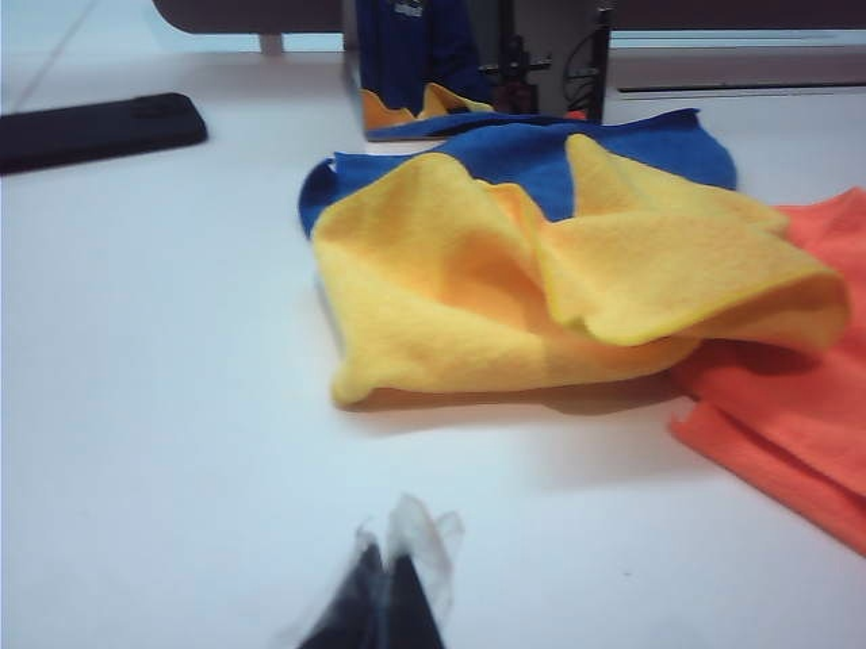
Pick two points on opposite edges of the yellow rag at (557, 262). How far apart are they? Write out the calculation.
True size ≈ 19.6 cm
Edge pixels: (327, 291), (778, 235)
Apparent size = √((778 - 327)² + (291 - 235)²) = 454 px
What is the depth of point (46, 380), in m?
0.271
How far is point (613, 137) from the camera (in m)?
0.480
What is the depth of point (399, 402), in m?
0.269
